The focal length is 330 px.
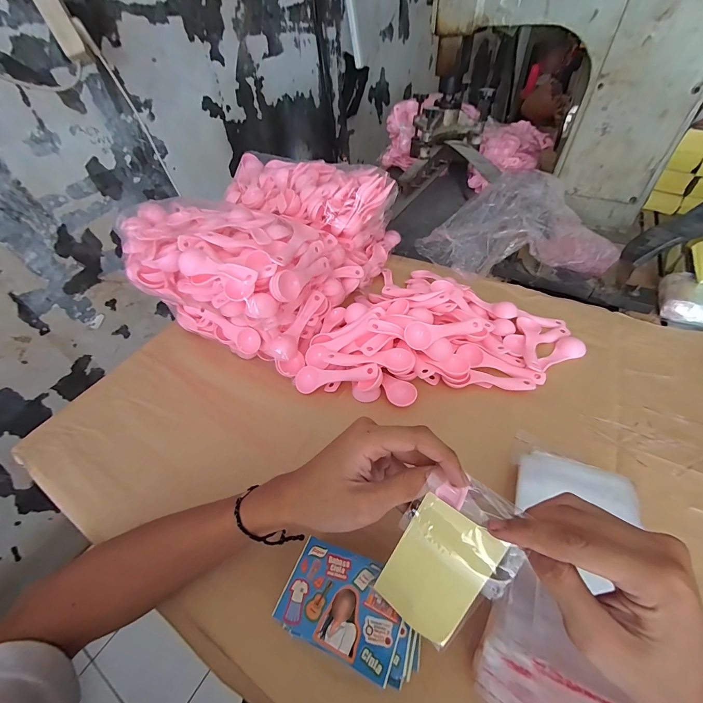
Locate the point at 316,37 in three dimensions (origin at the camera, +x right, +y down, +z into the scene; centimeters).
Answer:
(-12.7, -115.7, 119.8)

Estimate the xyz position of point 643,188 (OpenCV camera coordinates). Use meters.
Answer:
(0.552, -0.308, 0.616)

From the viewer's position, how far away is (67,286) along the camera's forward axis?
835 mm

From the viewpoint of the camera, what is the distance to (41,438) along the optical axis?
432 mm

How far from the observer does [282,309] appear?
42.2 centimetres

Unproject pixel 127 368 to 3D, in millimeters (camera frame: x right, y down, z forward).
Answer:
(-326, 25, 474)

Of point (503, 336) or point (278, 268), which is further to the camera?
point (503, 336)

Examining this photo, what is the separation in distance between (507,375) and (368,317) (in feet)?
0.645

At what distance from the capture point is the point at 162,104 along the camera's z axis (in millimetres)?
866

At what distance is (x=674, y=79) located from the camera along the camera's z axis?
520mm

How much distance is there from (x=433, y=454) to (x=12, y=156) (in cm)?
99.9

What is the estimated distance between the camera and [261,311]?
1.243ft

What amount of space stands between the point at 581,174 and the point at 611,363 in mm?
433

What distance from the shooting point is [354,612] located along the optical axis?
248mm

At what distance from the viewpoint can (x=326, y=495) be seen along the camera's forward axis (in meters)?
0.224

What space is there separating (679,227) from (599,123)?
247mm

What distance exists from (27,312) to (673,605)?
1.163 metres

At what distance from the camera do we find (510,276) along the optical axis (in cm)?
57.3

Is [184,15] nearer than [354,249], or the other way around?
[354,249]

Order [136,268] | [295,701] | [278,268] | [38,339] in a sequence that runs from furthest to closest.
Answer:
[38,339] > [136,268] > [278,268] > [295,701]

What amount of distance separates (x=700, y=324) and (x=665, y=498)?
0.313 metres

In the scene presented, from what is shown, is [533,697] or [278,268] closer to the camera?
[533,697]

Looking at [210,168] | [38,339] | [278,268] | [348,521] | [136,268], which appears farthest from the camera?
[210,168]
